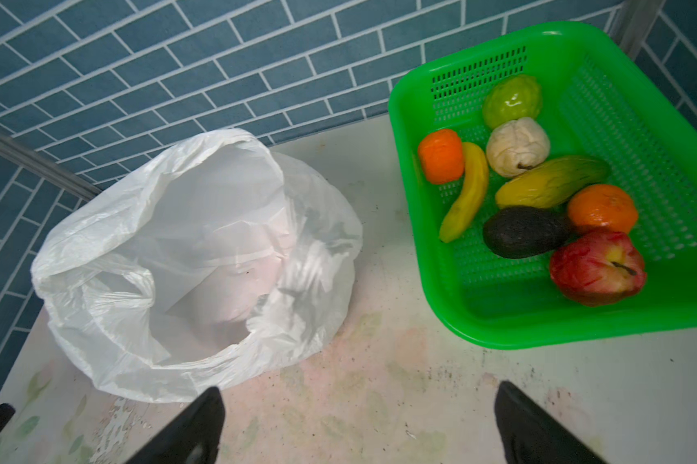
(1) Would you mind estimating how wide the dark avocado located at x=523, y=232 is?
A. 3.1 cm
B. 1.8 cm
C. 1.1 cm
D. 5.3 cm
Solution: D
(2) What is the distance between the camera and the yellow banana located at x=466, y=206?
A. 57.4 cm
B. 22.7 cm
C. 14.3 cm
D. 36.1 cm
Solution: D
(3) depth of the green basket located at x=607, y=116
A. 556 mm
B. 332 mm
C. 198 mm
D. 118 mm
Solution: B
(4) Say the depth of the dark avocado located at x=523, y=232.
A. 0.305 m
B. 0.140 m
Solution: A
